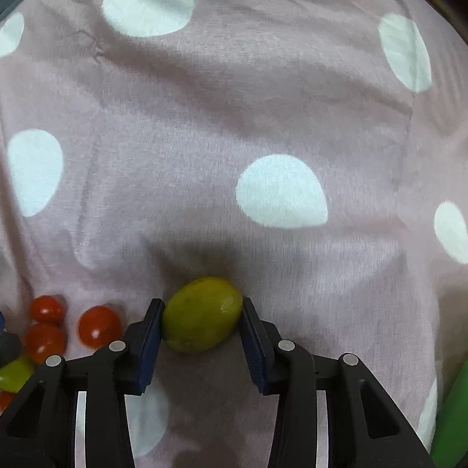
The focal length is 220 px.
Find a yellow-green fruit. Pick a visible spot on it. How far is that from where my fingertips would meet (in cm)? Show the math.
Where the fingertips would meet: at (203, 307), depth ≈ 12.9 cm
Yellow-green fruit: at (202, 313), depth ≈ 10.0 cm
Forward = object depth - fingertip depth = 10.0 - 12.9 = -2.9 cm
Right of the fingertips ≈ -0.1 cm
Down from the fingertips ≈ -0.5 cm
Distance = sqrt(forward^2 + right^2 + down^2) = sqrt((-2.9)^2 + (-0.1)^2 + (-0.5)^2) = 2.9 cm
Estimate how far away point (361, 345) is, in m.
0.083
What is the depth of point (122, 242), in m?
0.134
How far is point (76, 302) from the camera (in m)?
0.148
